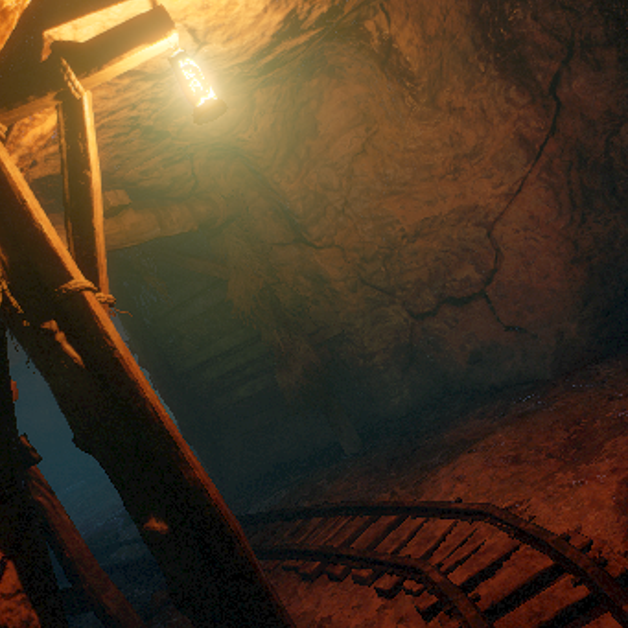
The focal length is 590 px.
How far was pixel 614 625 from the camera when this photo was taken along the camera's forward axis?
2.72 metres

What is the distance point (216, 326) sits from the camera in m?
9.72

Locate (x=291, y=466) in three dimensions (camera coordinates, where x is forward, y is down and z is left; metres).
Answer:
(9.50, 2.52, 0.34)

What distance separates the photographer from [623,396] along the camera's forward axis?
520 centimetres

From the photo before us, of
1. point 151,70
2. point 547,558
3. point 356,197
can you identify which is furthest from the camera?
point 356,197

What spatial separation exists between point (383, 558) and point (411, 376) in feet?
14.8

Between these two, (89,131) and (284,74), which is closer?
(89,131)

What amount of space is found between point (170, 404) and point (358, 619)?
6331 millimetres

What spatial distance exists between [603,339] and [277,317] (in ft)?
13.6

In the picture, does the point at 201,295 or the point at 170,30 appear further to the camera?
the point at 201,295

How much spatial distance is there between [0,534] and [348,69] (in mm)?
5989

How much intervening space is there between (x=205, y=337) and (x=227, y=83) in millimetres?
4504

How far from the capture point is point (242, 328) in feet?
30.2

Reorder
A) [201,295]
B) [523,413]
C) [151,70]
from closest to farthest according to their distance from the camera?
[151,70], [523,413], [201,295]

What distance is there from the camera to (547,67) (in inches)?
263

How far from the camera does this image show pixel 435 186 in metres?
7.38

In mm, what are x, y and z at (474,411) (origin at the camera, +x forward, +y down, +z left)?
(7443, 1289, -2106)

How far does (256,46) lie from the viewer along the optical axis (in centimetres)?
556

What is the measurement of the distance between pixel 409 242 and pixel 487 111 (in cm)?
182

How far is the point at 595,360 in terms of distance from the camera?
259 inches

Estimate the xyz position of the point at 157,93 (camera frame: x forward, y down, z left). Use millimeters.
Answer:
(5892, -2013, 1417)

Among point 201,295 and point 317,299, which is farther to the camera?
point 201,295

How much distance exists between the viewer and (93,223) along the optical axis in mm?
4018
